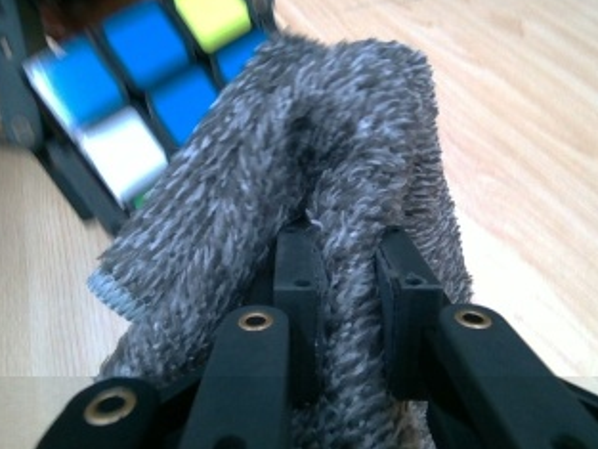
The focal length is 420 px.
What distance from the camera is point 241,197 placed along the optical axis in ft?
0.288

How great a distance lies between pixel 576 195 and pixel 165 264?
24.6 cm

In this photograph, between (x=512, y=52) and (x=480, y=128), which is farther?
(x=512, y=52)

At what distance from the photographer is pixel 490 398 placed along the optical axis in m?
0.052

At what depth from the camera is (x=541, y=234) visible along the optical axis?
0.736 ft

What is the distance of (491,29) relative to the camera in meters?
0.351

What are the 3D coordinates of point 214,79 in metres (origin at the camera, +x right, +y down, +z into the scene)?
(-0.025, -0.043, 0.122)

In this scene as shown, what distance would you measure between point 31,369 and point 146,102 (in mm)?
137

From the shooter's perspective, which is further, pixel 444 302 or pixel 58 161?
pixel 58 161

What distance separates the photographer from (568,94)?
298 millimetres

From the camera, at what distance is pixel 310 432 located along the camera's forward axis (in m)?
0.078

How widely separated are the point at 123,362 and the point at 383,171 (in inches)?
2.65

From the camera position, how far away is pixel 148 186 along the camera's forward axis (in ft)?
0.395

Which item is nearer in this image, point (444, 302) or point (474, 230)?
point (444, 302)

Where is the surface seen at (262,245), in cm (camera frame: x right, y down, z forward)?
(-0.8, 0.5, 9.1)

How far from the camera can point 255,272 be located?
0.091 metres

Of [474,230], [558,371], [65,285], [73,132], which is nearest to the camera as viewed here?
[73,132]

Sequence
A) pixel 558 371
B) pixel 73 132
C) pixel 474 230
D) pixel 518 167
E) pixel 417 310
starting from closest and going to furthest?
pixel 417 310
pixel 73 132
pixel 558 371
pixel 474 230
pixel 518 167

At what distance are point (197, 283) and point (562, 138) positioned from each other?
10.90 inches

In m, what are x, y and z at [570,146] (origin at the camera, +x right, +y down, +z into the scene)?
(0.176, -0.051, 0.266)

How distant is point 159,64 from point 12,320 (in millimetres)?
150

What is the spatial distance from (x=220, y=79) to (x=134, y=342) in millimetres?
74

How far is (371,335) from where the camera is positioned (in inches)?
3.19
